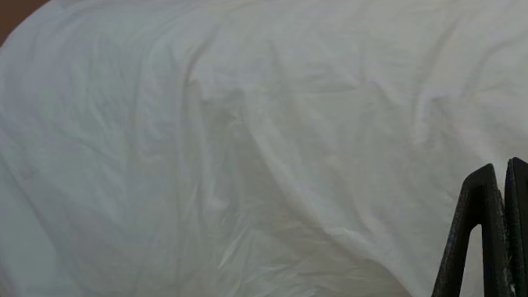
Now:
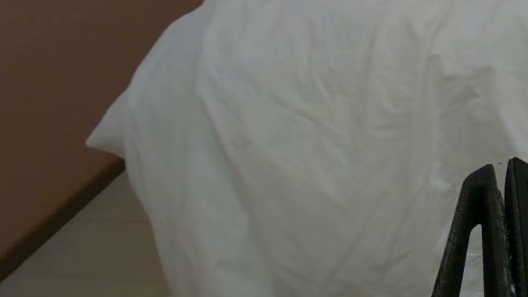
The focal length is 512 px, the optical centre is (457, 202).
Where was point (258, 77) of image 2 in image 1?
[40, 109]
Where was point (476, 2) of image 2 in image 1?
[237, 26]
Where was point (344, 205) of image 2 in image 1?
[128, 229]
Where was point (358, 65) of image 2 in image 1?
[128, 93]
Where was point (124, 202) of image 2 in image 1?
hidden
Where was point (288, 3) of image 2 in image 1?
[73, 35]
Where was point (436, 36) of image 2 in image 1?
[194, 62]
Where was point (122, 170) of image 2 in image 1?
hidden
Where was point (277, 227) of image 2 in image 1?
[76, 252]
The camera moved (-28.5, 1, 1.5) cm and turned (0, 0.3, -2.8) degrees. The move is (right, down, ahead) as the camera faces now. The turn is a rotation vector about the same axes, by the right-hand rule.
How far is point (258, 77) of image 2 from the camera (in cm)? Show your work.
Match in image 1: (40, 109)
Lens distortion: small
With the camera's turn undone = (40, 109) rotated by (0, -0.3, 2.8) degrees = (41, 88)
Shift in x = 41 - 258 = -217 px
Pixels from centre = 41 - 457 = -416 px
Depth = (focal length × move right - pixels from centre × move ahead) / shift = (512 × (-28.5) - (-416) × 1.5) / (-217) = (-14592 - (-624)) / (-217) = -13968 / (-217) = 64.4 cm
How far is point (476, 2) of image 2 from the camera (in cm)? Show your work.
Match in image 1: (237, 26)
Lens distortion: small
With the camera's turn undone = (237, 26) rotated by (0, -0.3, 2.8) degrees = (243, 15)
Shift in x = 243 - 476 = -233 px
Pixels from centre = 243 - 457 = -214 px
Depth = (focal length × move right - pixels from centre × move ahead) / shift = (512 × (-28.5) - (-214) × 1.5) / (-233) = (-14592 - (-321)) / (-233) = -14271 / (-233) = 61.2 cm
